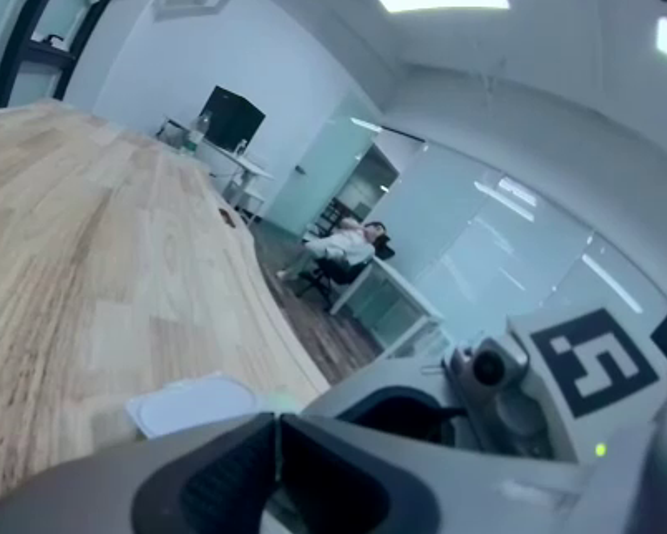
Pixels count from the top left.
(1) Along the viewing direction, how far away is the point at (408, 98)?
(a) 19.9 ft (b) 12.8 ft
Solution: b
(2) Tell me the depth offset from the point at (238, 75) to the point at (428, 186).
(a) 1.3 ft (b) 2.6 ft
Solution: b
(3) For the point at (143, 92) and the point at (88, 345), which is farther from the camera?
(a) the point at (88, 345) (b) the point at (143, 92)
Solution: b
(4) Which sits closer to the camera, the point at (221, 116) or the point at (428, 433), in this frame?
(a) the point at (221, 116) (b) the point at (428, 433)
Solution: b
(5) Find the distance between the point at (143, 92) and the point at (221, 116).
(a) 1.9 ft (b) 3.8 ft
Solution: b
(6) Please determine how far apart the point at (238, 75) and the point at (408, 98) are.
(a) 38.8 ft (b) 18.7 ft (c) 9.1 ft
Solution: c
